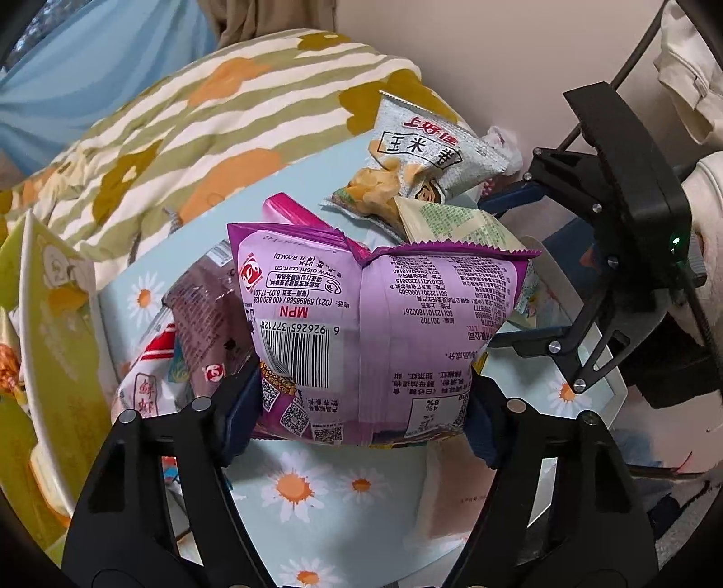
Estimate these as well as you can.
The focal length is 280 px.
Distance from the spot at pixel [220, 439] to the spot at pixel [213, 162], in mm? 596 mm or so.
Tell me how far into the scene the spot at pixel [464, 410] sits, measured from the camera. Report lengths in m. Roughly 0.084 m.
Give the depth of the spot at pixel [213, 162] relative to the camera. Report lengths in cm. Its depth is about 50.1 cm.
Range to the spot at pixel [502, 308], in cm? I'd estimate 8.9 cm.
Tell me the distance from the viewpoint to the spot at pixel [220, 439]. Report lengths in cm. Close to 6.0 cm.
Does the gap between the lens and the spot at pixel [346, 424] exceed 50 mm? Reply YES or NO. YES
